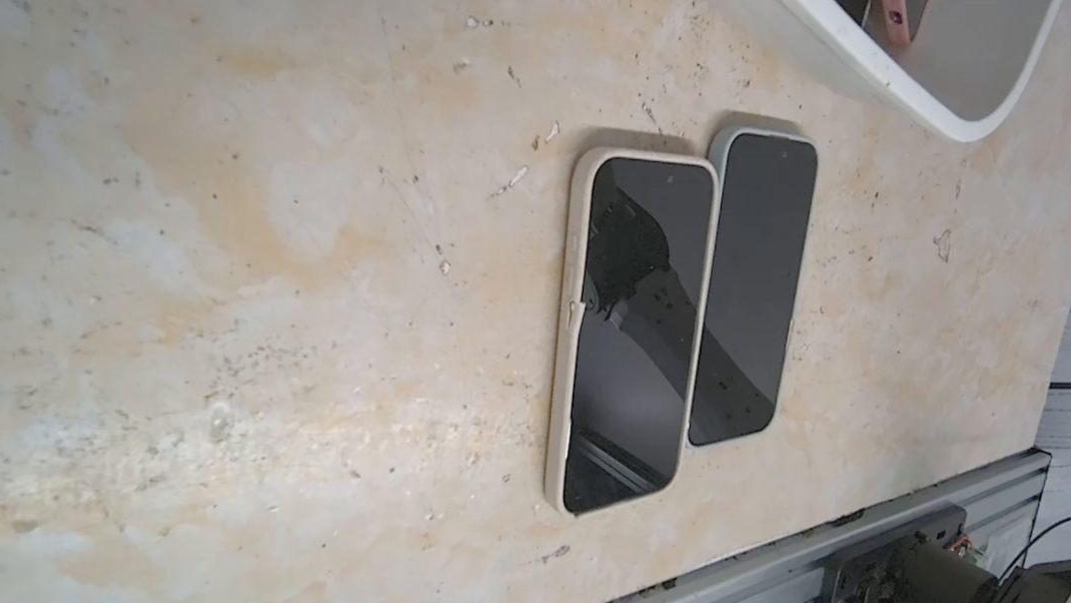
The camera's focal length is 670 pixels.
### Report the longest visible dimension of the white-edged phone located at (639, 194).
14.6 centimetres or so.

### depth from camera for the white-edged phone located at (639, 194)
About 27.5 centimetres.

